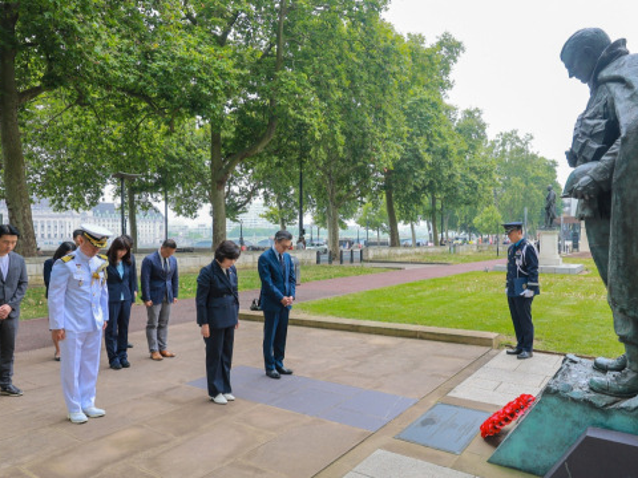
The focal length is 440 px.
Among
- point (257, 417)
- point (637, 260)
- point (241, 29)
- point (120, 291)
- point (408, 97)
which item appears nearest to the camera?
point (637, 260)

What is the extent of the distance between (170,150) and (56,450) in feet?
83.5

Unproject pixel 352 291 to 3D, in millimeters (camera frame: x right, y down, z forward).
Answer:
(1137, 1747, 14647)

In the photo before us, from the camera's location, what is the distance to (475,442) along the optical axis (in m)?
3.62

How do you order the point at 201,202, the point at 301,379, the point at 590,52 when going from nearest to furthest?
1. the point at 590,52
2. the point at 301,379
3. the point at 201,202

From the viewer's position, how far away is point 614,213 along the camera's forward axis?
264 cm

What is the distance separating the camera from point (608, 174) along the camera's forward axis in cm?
269

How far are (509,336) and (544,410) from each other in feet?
15.9

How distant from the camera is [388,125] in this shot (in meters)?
22.1

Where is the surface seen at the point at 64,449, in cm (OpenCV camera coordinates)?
(-214, 177, 377)

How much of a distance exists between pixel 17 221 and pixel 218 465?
14.7m

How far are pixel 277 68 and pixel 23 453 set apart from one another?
1755 cm

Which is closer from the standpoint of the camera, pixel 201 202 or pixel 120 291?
pixel 120 291

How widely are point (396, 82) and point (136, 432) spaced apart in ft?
66.8

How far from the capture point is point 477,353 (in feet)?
21.7

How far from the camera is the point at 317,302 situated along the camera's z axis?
12.0m

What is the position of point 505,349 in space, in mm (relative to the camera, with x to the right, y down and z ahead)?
(2891, 1715, 6728)

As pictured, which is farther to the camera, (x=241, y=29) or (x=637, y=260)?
(x=241, y=29)

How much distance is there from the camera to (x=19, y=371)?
633 centimetres

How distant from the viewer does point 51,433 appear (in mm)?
4113

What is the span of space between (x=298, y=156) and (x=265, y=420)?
816 inches

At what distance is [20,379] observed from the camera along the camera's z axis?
19.4ft

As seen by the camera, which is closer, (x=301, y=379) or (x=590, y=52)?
(x=590, y=52)
